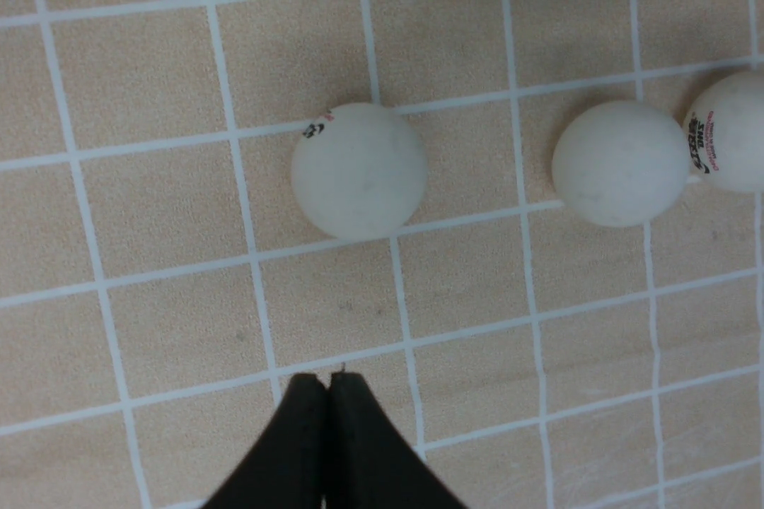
Question: Wider than 0.06 metres? I mean the smooth round white ball at (359, 161). (Y/N)
Answer: N

